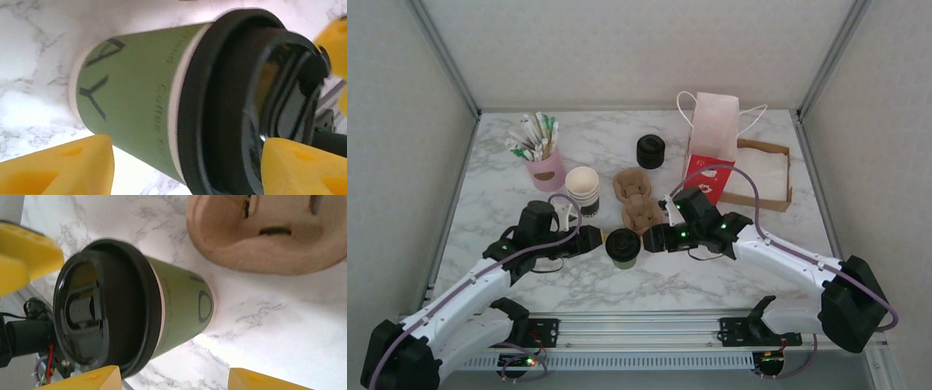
Measured sideways from the fingers, the position of the green cup at pixel <142, 95> is 1.9 cm to the left.
In the pointing direction, the distance still to close between the jaws and the green cup at pixel <142, 95> is 3.6 cm.
